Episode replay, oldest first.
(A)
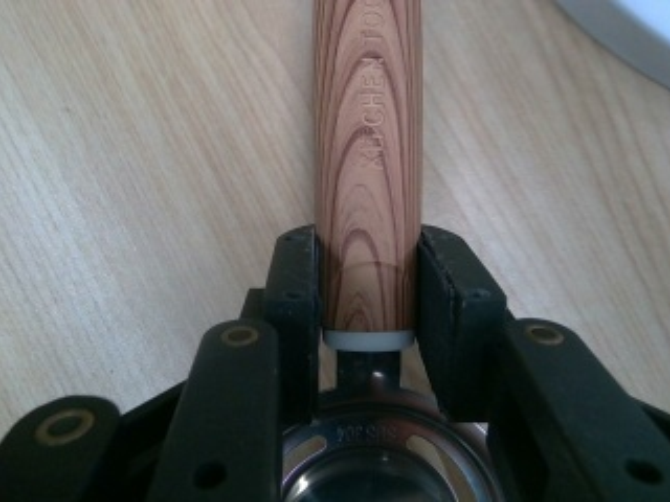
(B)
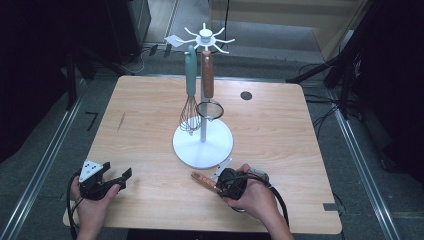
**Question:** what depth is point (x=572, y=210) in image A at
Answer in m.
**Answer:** About 0.113m from the camera.

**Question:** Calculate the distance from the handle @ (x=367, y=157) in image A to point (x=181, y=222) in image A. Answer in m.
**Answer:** They're about 0.052m apart.

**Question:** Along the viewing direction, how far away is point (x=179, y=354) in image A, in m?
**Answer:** Maybe 0.113m.

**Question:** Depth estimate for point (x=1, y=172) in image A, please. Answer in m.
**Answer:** About 0.112m.

